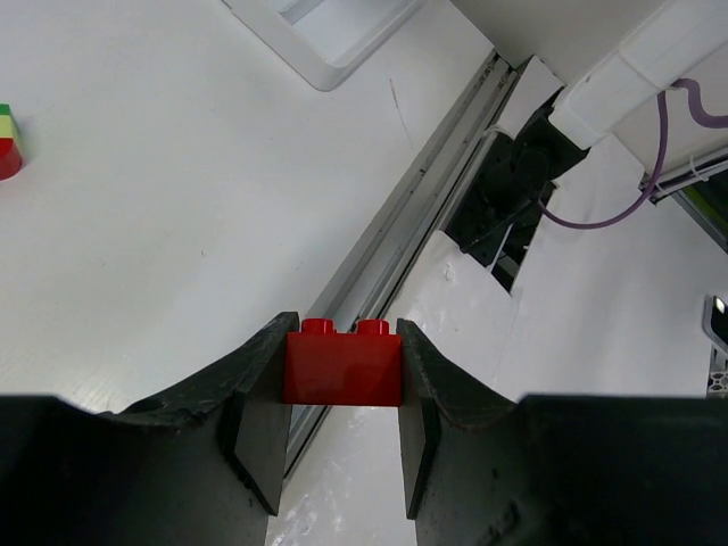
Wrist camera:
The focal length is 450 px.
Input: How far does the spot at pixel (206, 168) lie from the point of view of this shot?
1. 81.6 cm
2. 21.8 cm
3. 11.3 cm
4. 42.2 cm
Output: 4
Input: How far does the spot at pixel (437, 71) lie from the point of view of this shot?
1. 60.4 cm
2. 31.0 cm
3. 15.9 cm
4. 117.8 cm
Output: 1
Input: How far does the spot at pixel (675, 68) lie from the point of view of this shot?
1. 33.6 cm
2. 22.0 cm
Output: 1
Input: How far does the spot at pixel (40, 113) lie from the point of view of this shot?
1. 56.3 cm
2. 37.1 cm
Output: 2
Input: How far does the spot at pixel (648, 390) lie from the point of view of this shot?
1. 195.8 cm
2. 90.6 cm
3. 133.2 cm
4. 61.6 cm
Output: 4
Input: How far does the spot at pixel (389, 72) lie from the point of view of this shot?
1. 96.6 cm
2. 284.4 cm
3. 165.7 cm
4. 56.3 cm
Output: 4
